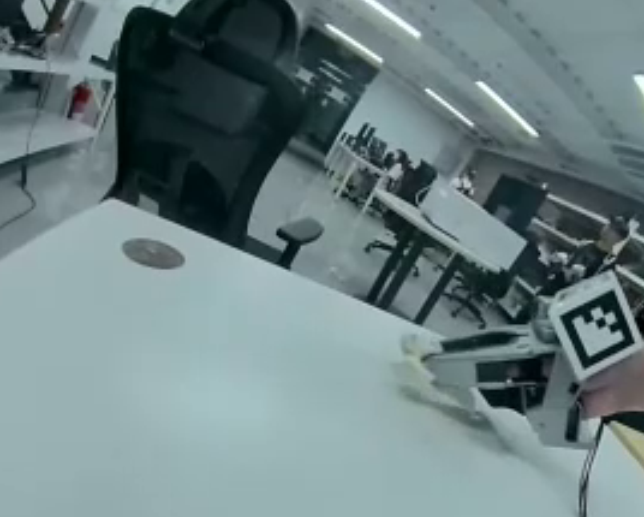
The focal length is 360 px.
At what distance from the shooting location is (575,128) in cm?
409.8

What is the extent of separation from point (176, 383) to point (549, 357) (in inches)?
10.88

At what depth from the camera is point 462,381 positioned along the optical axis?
289 millimetres

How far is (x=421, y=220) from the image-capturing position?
2.246 meters

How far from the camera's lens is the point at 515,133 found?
5035 mm

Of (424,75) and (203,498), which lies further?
(424,75)

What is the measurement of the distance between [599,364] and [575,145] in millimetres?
5561

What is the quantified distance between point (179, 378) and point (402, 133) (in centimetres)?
609.6

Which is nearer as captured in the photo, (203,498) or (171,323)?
(203,498)

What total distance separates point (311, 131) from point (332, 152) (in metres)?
0.581

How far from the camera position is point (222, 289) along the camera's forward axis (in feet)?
1.187

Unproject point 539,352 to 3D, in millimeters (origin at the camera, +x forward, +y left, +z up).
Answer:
(254, -172, -70)

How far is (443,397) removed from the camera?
12.95 inches

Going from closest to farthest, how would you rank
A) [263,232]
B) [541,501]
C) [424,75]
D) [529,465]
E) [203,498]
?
[203,498] < [541,501] < [529,465] < [263,232] < [424,75]

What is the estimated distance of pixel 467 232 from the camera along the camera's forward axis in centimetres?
220.7

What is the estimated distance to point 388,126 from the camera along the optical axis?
19.446 ft

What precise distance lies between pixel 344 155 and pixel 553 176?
3.323 m

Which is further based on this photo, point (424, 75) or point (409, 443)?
point (424, 75)

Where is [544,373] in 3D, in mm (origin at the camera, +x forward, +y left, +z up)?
(258, -182, -92)

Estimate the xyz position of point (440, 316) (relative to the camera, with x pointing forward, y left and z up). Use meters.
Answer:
(3.171, -1.030, -0.490)

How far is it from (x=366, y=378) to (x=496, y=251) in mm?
2121

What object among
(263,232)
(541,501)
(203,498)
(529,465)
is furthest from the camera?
(263,232)

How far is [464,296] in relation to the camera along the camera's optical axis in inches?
142.96
